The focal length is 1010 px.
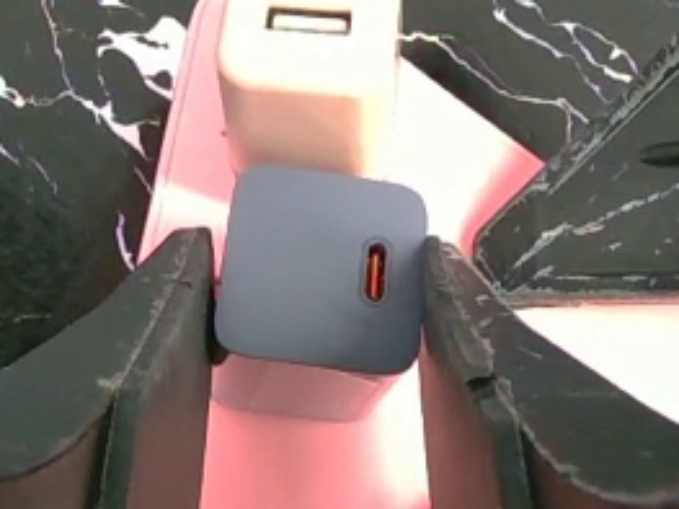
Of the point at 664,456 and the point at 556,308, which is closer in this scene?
the point at 664,456

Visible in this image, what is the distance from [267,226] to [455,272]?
1.11 inches

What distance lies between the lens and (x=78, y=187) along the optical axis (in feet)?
0.67

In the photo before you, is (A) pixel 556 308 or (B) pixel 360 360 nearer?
(B) pixel 360 360

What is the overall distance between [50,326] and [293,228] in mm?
74

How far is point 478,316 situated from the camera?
0.11 metres

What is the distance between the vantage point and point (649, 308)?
176 mm

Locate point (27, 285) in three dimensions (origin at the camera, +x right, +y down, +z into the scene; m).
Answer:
(-0.060, 0.006, 0.194)

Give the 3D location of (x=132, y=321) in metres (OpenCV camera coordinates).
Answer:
(-0.022, 0.007, 0.107)

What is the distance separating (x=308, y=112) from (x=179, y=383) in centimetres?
5.0

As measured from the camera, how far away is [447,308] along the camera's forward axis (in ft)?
0.39

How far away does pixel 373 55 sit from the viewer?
142 millimetres

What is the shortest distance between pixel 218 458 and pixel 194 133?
59mm

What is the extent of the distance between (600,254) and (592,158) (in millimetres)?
16

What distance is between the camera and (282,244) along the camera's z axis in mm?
140

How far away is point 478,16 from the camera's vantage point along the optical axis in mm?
262

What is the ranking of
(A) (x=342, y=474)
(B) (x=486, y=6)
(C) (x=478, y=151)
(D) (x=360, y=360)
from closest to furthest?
(D) (x=360, y=360)
(A) (x=342, y=474)
(C) (x=478, y=151)
(B) (x=486, y=6)

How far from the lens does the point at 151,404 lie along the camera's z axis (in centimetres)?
9.2

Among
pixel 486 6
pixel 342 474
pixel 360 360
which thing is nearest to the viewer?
pixel 360 360

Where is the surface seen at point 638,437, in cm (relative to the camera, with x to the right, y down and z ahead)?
(2.3, 1.4, 7.9)

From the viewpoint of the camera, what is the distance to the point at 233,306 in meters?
0.14

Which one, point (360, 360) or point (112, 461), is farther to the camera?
point (360, 360)
